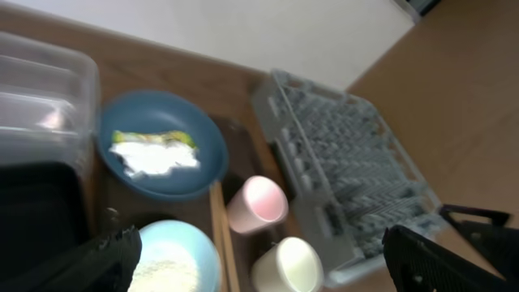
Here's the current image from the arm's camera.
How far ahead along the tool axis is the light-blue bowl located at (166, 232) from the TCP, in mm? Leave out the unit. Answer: 188
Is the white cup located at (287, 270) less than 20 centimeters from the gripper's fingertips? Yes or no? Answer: no
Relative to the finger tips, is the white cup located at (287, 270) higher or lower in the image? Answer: lower
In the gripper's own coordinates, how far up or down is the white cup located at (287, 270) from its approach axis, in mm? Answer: down by 248
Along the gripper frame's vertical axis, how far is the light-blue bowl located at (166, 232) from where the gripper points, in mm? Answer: down by 180
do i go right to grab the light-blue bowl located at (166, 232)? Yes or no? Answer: no
